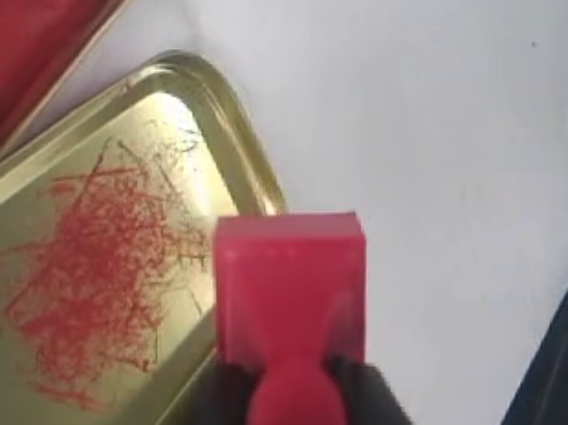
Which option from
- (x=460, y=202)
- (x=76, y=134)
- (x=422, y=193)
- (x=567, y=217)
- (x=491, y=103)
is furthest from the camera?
(x=567, y=217)

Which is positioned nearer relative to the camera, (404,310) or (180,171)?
(180,171)

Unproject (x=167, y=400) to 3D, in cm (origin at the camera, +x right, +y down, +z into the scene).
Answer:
(-3.2, 5.1, 24.8)

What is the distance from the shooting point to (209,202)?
0.275 meters

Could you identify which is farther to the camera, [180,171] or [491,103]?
[491,103]

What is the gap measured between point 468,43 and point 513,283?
0.122 meters

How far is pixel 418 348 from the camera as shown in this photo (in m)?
0.364

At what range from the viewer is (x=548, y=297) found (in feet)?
1.578

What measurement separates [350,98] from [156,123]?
0.113 meters

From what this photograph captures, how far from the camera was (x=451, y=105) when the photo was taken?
425mm

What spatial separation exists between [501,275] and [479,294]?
2.7 cm

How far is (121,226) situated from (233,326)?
0.138 meters

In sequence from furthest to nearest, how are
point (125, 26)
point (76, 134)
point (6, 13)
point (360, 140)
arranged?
point (360, 140)
point (125, 26)
point (76, 134)
point (6, 13)

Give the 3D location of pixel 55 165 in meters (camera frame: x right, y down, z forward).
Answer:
(-0.058, -0.012, 0.230)

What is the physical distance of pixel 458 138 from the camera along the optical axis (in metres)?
0.425

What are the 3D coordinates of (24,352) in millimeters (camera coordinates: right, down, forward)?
(-62, 33, 215)

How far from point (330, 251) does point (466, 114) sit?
0.338 meters

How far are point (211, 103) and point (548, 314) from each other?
270 millimetres

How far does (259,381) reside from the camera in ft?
0.362

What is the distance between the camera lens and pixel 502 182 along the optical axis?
1.498 feet

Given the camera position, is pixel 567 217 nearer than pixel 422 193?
No

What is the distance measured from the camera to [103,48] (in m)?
0.250

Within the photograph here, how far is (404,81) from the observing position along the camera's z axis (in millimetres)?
391
